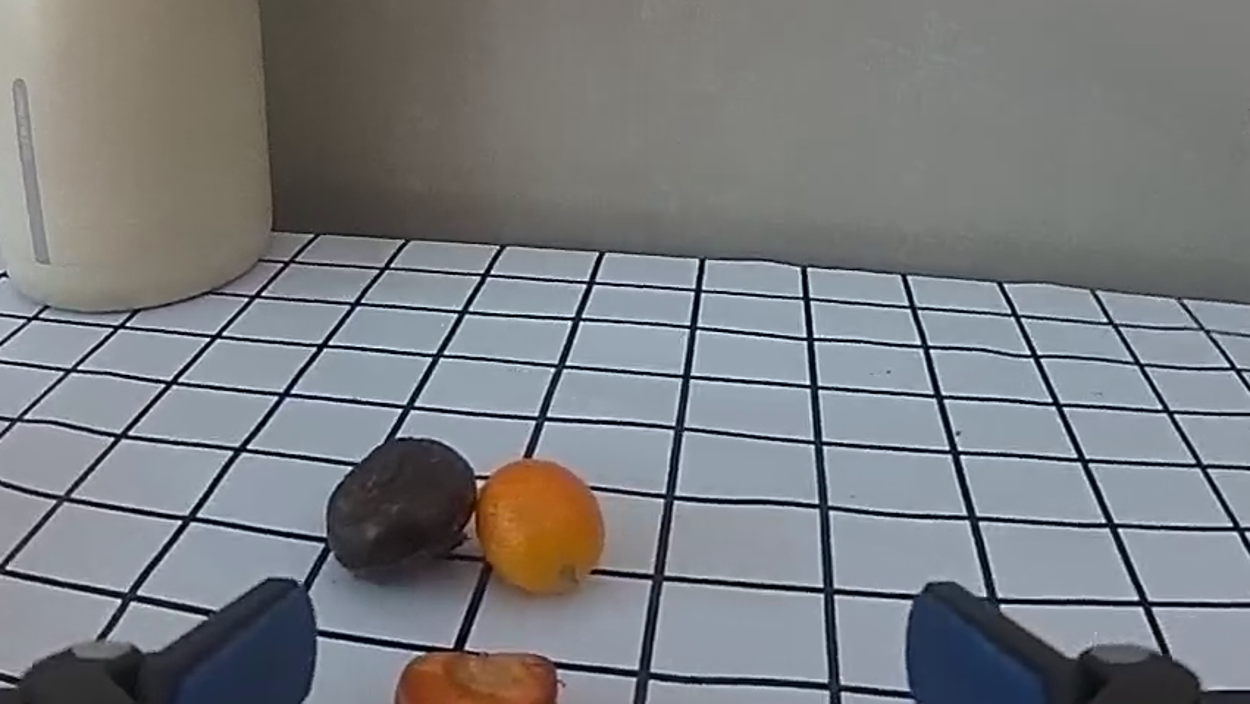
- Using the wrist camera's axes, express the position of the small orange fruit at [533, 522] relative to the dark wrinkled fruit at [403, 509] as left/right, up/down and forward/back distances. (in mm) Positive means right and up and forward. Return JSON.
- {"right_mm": 34, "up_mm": -3, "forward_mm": -1}
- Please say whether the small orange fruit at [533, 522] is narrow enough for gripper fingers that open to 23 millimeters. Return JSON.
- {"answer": false}
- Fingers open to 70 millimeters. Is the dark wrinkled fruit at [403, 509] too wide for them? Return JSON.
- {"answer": false}
